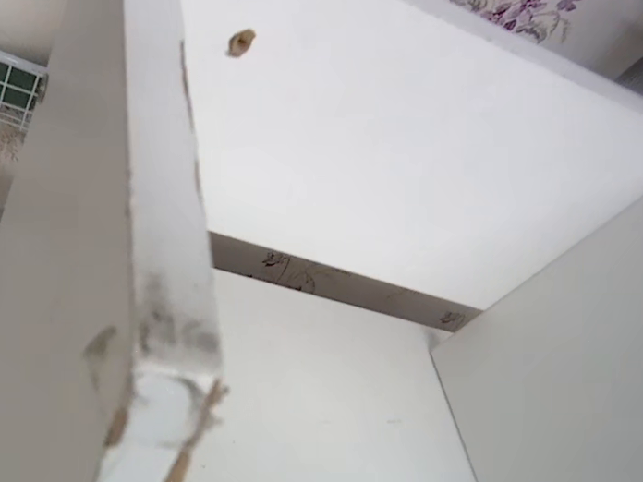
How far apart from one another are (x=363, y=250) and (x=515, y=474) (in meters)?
0.094

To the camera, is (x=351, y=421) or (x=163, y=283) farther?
(x=351, y=421)

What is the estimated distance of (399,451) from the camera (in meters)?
0.246

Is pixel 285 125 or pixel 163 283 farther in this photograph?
pixel 285 125

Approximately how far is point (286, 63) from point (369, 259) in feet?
0.272

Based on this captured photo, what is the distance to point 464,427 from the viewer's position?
26.7 cm

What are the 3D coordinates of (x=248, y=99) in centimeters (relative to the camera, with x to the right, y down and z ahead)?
(-2.2, -3.6, 18.2)

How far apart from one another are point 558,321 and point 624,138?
62mm

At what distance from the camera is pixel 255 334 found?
242 mm

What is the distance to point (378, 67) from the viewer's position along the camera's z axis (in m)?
0.190

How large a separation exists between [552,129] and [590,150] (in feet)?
0.057

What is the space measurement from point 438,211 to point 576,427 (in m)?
0.082

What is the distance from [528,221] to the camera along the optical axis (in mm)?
247

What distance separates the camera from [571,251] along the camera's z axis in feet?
0.861

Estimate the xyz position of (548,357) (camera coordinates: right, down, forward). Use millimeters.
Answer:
(76, 41, 254)

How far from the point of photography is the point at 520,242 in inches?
10.01

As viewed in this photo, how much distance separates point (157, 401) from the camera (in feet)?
0.202

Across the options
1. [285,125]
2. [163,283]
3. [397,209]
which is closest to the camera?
[163,283]

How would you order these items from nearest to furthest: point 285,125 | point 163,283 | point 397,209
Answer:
point 163,283 → point 285,125 → point 397,209

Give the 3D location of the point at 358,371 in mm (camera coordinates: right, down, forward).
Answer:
(13, 50, 262)

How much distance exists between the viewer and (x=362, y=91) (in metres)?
0.193

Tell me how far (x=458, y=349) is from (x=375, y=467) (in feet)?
0.227
